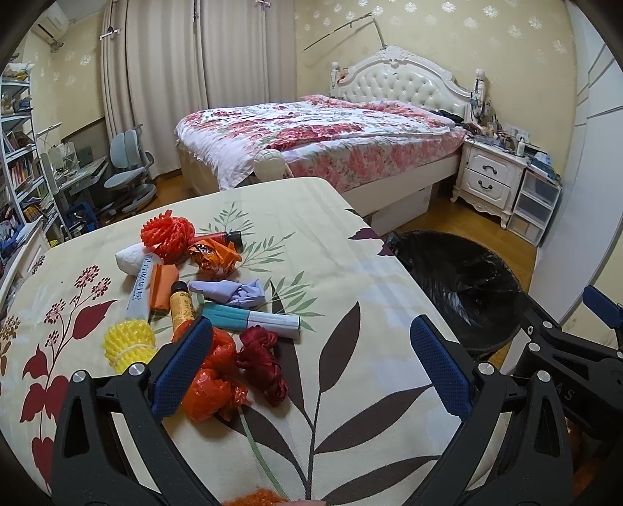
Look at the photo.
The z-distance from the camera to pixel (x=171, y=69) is 173.5 centimeters.
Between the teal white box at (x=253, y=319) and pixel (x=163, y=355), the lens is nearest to pixel (x=163, y=355).
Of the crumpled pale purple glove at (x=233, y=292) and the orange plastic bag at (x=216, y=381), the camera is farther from the crumpled pale purple glove.
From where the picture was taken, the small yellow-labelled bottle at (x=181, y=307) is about 19.0 centimeters away.
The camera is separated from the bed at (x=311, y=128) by 82.7 centimeters.
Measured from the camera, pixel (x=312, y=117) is 117.4 centimeters away.
